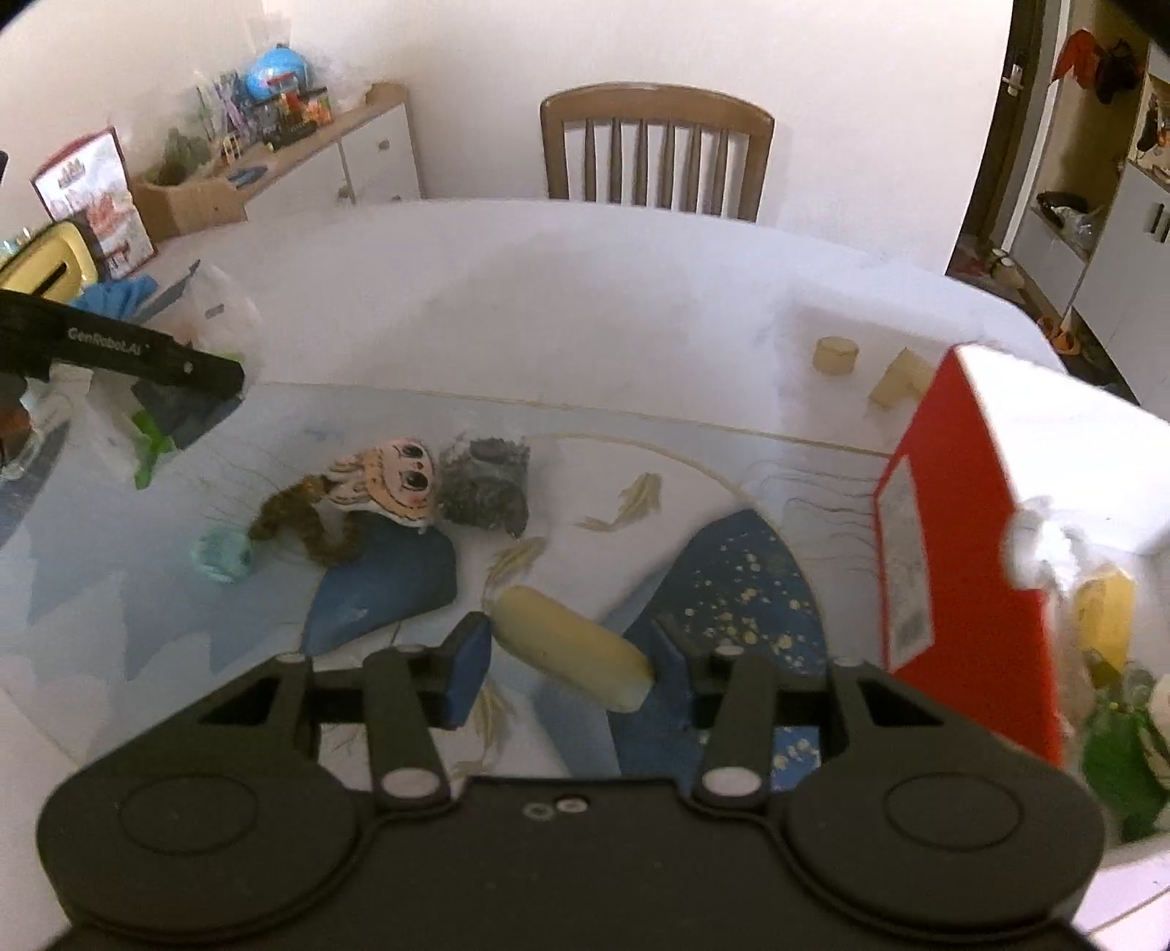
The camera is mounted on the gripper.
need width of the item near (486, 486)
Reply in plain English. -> About 4.2 cm across.
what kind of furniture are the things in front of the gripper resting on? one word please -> table
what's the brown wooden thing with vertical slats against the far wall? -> it's a wooden chair.
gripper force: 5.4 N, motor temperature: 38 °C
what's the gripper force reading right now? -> the gripper force is 5.4 N.
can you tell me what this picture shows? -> a black gripper is at a pale yellow cylinder on a table with a blue and white patterned covering, with a cartoon-face item, a red and white box and other odds and ends around it.
